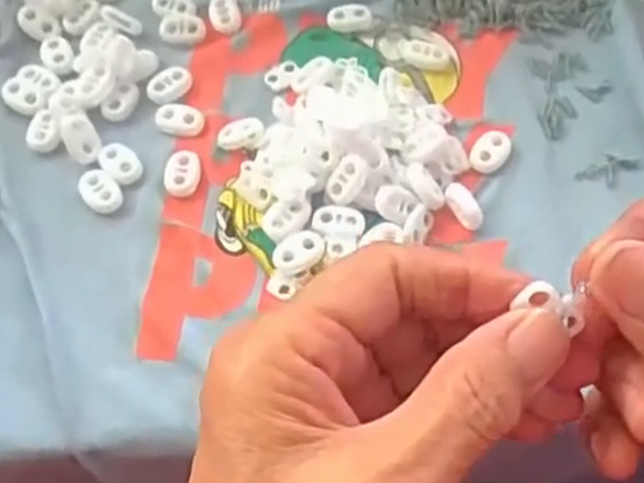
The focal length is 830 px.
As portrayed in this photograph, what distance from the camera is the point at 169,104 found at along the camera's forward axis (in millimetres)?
390

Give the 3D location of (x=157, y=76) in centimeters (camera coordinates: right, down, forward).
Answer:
(-7.8, -7.9, 39.5)

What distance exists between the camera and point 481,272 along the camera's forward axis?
0.207m

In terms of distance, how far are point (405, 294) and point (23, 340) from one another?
0.620 ft

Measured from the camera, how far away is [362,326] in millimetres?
203

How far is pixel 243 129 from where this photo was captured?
14.72 inches

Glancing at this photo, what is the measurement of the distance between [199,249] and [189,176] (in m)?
0.036

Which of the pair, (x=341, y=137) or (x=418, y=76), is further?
(x=418, y=76)

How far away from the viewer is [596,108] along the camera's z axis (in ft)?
1.258

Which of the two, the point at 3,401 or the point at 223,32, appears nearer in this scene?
the point at 3,401

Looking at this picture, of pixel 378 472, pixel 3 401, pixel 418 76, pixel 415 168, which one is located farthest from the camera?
pixel 418 76

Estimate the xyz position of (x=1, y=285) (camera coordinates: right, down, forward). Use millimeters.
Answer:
(-132, 18, 347)

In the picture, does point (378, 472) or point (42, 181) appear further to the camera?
point (42, 181)

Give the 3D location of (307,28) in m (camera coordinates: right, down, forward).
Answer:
(-0.007, -0.107, 0.413)

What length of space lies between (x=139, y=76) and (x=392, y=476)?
0.274 metres

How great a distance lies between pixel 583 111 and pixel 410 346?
209mm

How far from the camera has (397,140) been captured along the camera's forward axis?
36.6 cm

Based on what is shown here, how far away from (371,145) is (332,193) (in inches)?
1.05

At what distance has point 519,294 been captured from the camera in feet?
0.673

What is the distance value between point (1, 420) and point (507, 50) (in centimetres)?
28.0

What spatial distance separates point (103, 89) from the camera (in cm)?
38.7

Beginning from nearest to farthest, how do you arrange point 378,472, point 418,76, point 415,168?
point 378,472 → point 415,168 → point 418,76

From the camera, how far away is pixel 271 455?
0.603 ft
